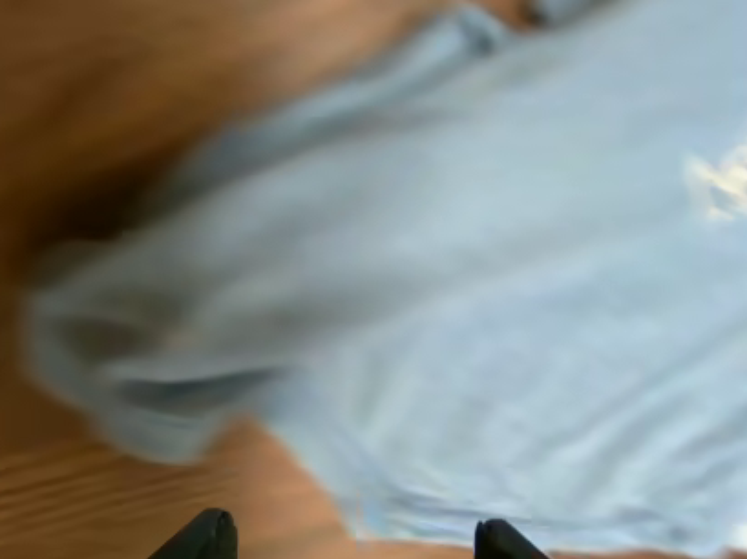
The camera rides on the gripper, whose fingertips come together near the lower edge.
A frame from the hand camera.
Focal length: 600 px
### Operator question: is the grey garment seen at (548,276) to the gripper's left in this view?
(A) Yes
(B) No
(B) No

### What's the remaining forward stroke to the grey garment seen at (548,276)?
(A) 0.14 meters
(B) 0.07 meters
(A) 0.14 meters

